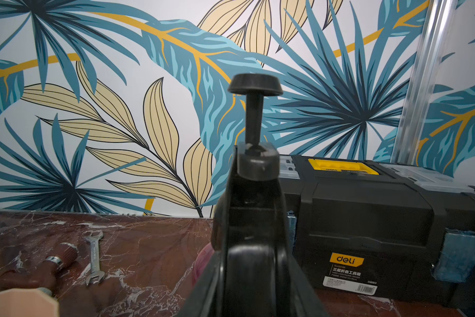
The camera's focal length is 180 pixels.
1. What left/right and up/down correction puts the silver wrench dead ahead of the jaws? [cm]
left 27.2 and down 22.7
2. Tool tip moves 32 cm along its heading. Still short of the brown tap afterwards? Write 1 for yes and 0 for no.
0
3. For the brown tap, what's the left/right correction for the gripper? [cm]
left 33.7
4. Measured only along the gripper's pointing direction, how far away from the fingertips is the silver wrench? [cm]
12.8
